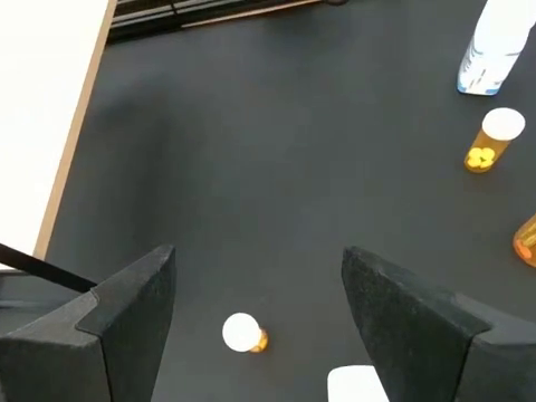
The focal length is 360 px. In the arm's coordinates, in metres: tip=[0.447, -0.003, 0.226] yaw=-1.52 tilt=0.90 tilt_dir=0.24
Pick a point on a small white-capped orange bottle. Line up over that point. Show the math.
Small white-capped orange bottle: pixel (243, 333)
Going straight down, the gripper lands at: (303, 362)
Offset right in the picture ≈ -0.037 m
Offset up in the picture ≈ 0.014 m
Picture right, in the arm's axes = (cos(yaw), sin(yaw)) = (cos(-1.52), sin(-1.52)) = (0.051, -0.999)
Picture up, in the arm's axes = (-sin(yaw), cos(yaw)) = (0.999, 0.051)
Move = offset right · picture right + offset up · picture up = -0.037 · (0.051, -0.999) + 0.014 · (0.999, 0.051) = (0.012, 0.038) m
Goal = tip + move = (0.447, -0.003) + (0.012, 0.038) = (0.459, 0.035) m
Length of the move = √(0.012² + 0.038²) = 0.040 m
Already lined up (within 0.02 m)? 0.040 ≥ 0.02, so no
